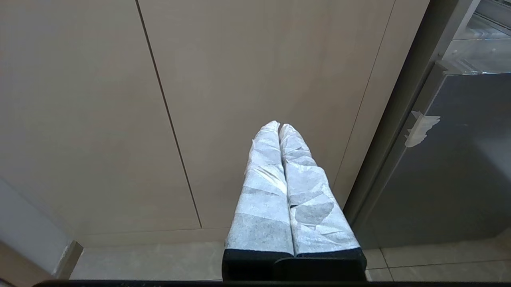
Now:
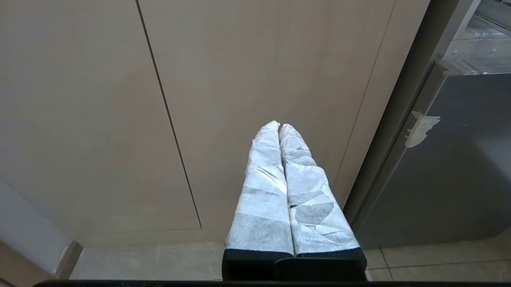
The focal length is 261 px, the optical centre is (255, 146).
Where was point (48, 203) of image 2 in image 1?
[48, 203]
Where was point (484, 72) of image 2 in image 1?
[484, 72]
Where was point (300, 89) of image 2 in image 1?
[300, 89]
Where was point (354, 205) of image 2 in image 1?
[354, 205]
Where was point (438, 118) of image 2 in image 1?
[438, 117]
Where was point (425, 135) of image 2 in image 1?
[425, 135]
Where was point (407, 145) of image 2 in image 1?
[407, 145]
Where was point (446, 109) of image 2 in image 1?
[447, 109]
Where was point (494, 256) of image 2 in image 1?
[494, 256]
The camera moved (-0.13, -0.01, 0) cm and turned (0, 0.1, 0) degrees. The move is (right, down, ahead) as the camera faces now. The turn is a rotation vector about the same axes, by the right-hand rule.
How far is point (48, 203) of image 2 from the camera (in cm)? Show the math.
In image 1: (48, 203)
Lens distortion: small
Corrected for the turn = (48, 203) rotated by (0, -0.1, 0) degrees = (47, 203)
Shift in x = 47 - 48 = -1 px, too small to triangulate
Depth by eye ≈ 79.4 cm
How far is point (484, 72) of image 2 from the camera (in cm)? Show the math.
In image 1: (484, 72)
Lens distortion: small
Corrected for the turn = (484, 72) rotated by (0, -0.1, 0) degrees = (483, 72)
Shift in x = 483 - 484 = -1 px, too small to triangulate
Depth by eye ≈ 48.2 cm
